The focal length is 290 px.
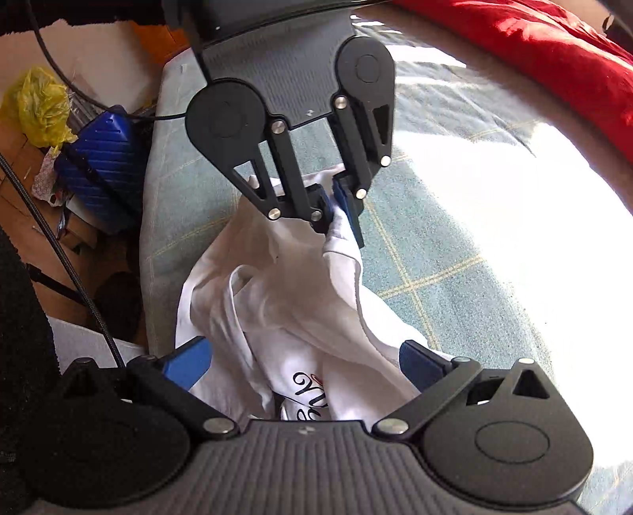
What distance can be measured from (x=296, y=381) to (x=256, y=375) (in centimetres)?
3.5

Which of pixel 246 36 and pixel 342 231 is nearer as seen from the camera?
pixel 246 36

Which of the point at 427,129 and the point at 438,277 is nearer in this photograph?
the point at 438,277

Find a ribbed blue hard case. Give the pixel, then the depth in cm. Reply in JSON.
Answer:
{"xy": [103, 162], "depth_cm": 85.6}

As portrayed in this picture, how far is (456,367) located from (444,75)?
545mm

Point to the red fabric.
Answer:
(533,47)

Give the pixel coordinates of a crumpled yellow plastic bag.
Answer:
(40,103)

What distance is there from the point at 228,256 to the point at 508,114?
463mm

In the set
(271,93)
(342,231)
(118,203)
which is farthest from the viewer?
(118,203)

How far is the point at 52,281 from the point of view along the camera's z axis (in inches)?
31.31

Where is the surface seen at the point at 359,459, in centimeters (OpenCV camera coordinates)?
(1.0, 3.5, 4.7)

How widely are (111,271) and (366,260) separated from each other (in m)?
1.288

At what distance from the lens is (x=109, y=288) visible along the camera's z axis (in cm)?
109.9

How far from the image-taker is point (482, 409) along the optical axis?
57 millimetres

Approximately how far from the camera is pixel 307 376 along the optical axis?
8.75 inches

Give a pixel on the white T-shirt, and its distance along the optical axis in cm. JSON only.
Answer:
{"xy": [285, 309], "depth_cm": 23.0}

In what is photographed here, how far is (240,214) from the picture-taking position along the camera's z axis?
0.324 m

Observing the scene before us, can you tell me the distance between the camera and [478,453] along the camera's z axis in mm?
44

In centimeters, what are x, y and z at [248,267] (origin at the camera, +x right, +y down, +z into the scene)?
(-5.0, -0.5, 25.3)

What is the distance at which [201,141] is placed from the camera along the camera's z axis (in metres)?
0.137

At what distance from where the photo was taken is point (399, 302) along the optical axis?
257 millimetres
